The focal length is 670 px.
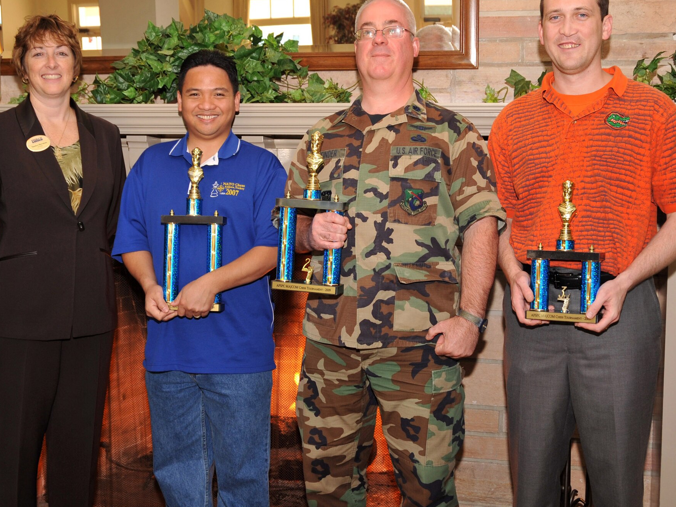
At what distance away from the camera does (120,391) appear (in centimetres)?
290

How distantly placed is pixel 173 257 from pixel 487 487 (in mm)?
1594

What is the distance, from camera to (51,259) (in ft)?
6.96

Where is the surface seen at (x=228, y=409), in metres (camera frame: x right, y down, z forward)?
(-0.34, 0.48, 2.06)

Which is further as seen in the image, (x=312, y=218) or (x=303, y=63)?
(x=303, y=63)

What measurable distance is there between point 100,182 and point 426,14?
1388mm

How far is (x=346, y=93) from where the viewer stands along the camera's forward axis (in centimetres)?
253

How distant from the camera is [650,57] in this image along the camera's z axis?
2.51m

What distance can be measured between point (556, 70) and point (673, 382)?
119 centimetres

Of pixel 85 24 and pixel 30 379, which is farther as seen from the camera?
pixel 85 24

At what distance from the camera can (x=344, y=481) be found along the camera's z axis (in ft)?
6.59

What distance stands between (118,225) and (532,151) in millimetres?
1311

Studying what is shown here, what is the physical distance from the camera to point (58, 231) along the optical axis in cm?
213

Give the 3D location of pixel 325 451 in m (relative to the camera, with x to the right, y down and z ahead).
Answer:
(-0.04, 0.58, 1.97)

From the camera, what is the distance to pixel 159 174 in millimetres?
2143

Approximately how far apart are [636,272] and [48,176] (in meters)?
1.78

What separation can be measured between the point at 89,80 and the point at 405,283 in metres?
1.81

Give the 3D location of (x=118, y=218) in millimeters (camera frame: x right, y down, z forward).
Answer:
(-764, -122, 2321)

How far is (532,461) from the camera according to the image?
193cm

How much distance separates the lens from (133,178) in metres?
2.17

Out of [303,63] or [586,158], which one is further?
[303,63]
